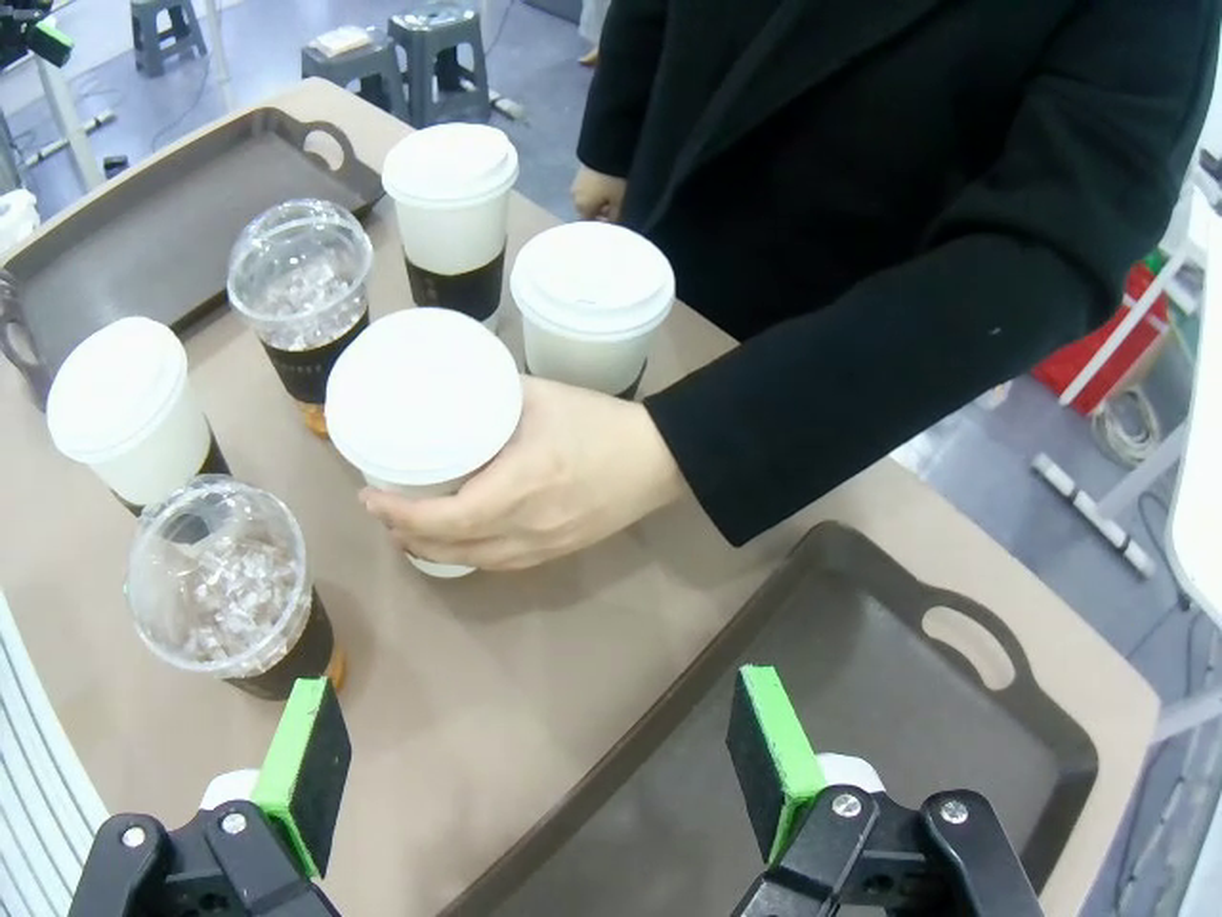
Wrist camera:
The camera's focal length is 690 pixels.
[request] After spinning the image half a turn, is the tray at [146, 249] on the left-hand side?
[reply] No
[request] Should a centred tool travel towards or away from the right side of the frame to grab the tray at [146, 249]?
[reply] Away from
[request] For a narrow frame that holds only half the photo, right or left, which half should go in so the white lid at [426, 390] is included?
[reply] Left
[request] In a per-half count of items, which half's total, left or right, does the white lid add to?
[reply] Left
